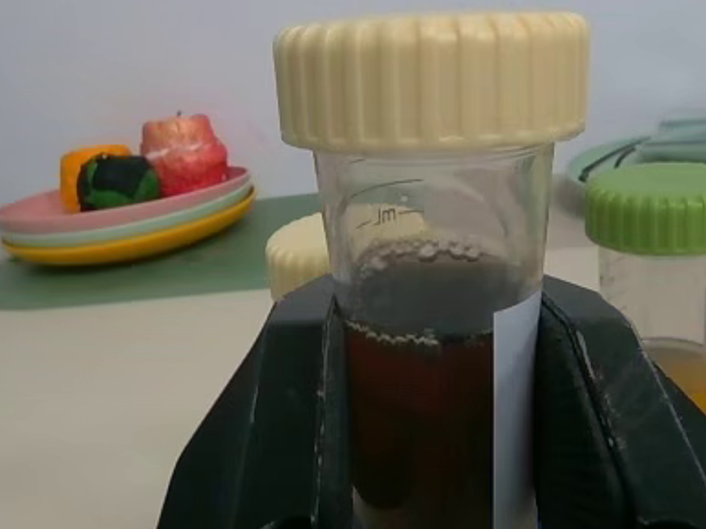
Point to the dark-liquid tube. [425, 399]
hey which is further back, point [306, 293] or point [439, 64] Point [306, 293].
